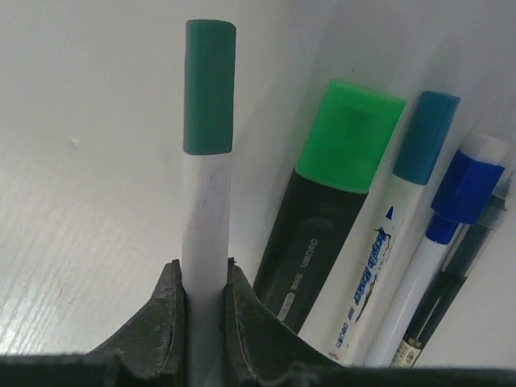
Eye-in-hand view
What direction, left or right, puts the gripper in line with the green cap at (358, 114)?
right
How far to the left or right of where the gripper is pointing is the pen at (209, 33) (mm)? Use signs: + is left.
-1
Along the approach vector, what's the offset from the TCP to the pen at (209, 33) (mm)?
12
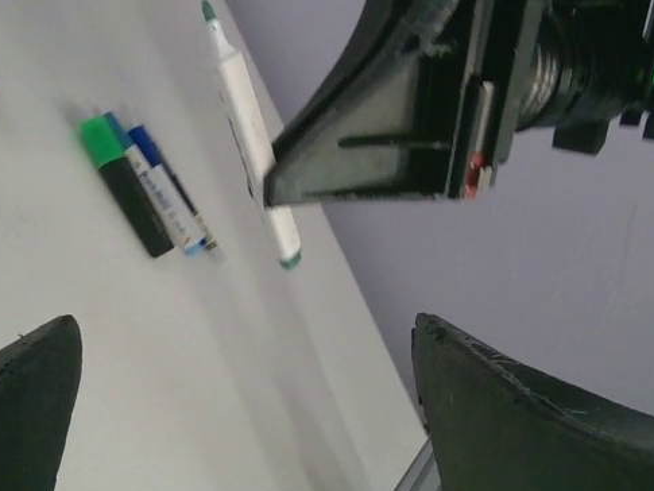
What direction, left or right, puts the gripper in line with the thick black-barrelled marker at (100, 140)?
left
Along the approach vector, what's the offset from the TCP to the thick black-barrelled marker at (100, 140) (mm)?
233
